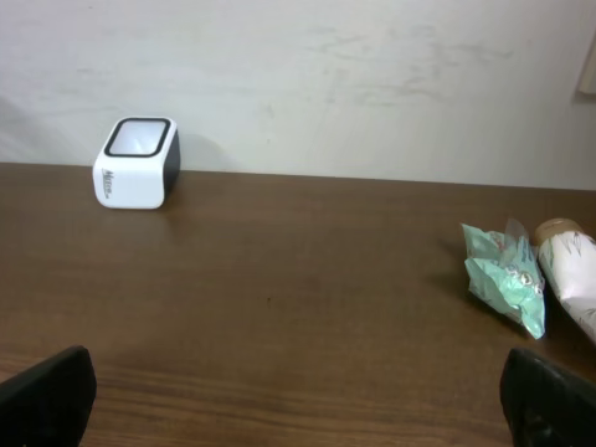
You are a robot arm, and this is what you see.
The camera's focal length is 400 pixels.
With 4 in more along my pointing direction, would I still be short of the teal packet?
yes

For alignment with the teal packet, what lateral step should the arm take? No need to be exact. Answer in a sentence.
It's 7 in to the right.

